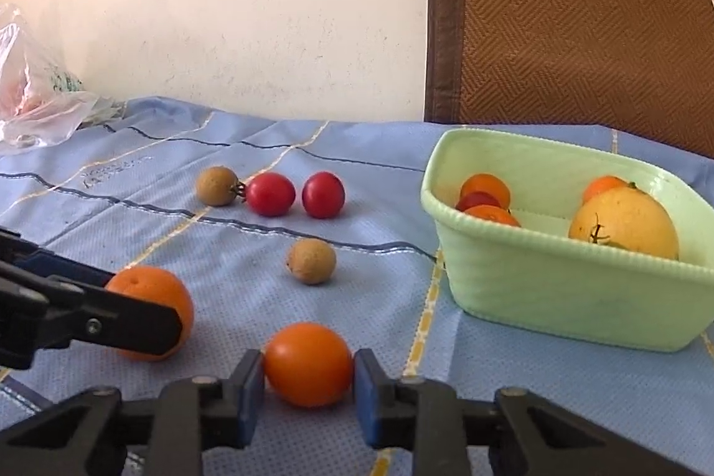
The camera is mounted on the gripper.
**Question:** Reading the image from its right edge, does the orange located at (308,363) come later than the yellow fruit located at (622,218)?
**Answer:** Yes

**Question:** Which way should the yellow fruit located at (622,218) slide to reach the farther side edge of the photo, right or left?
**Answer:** Left

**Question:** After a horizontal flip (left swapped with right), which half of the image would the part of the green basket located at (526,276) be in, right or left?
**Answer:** Left

